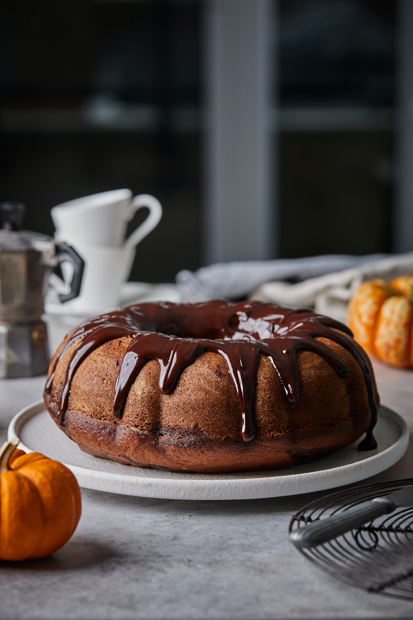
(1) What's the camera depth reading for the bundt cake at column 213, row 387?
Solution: about 0.685 m
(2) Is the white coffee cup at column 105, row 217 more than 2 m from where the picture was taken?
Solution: no
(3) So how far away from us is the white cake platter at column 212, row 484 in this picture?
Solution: about 0.663 m
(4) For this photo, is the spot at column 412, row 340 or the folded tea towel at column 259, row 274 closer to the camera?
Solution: the spot at column 412, row 340
